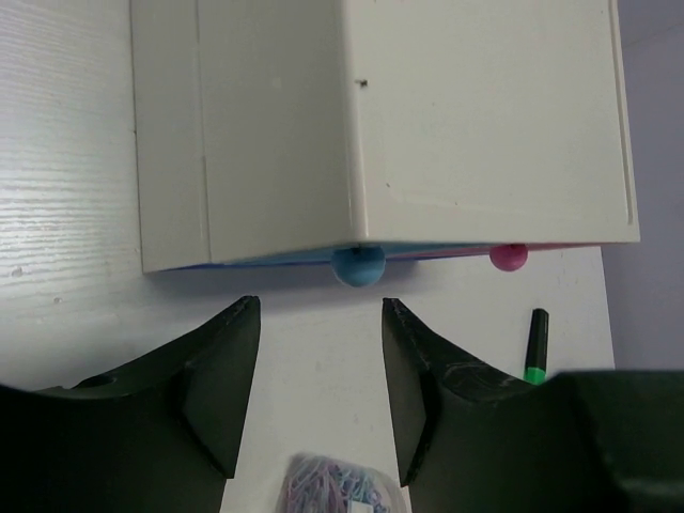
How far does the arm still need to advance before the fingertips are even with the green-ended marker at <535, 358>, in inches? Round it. About 5 in
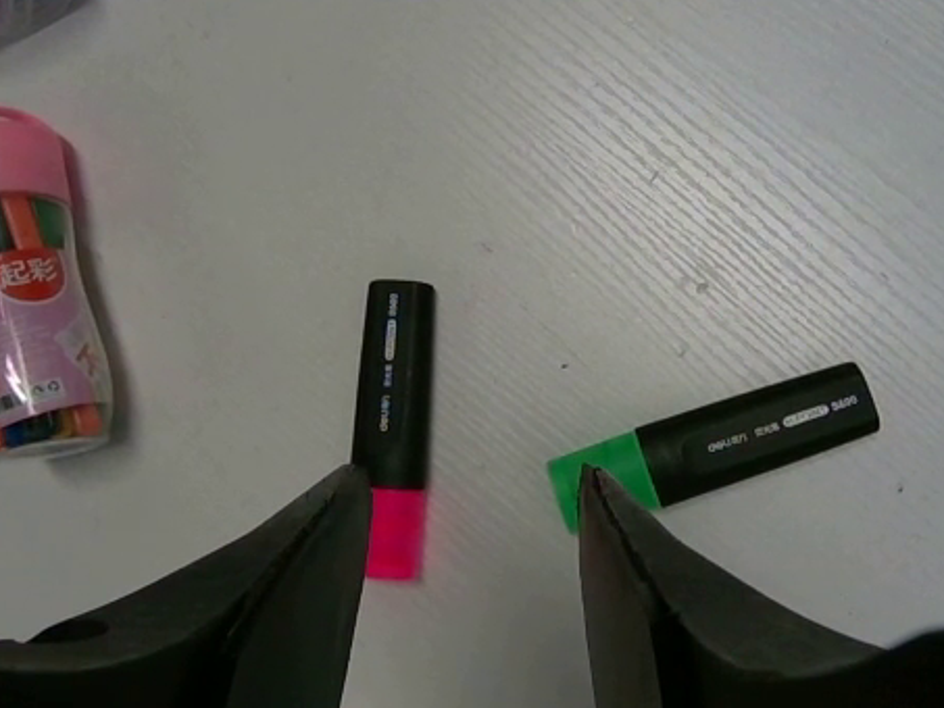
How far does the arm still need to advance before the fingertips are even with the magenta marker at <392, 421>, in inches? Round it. About 4 in
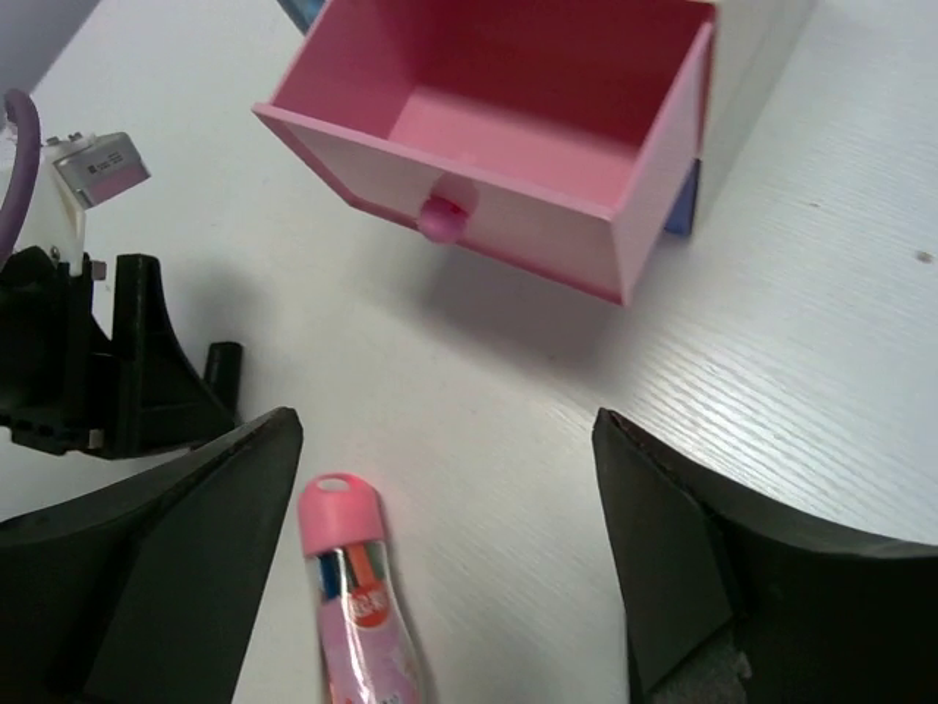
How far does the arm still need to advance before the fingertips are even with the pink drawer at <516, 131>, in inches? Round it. About 7 in
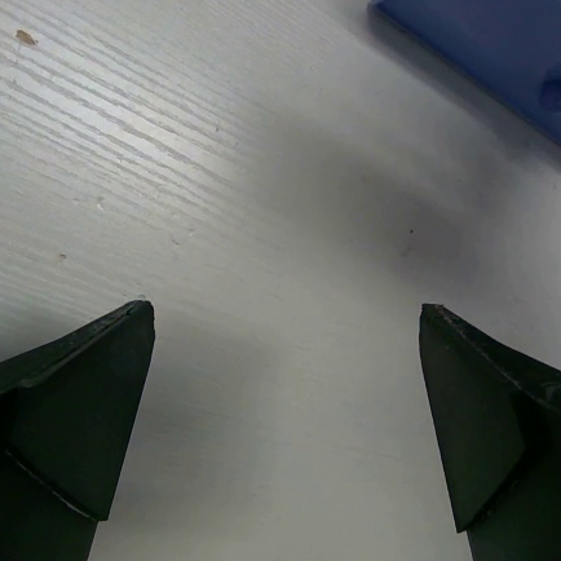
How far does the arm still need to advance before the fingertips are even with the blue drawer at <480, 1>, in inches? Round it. About 6 in
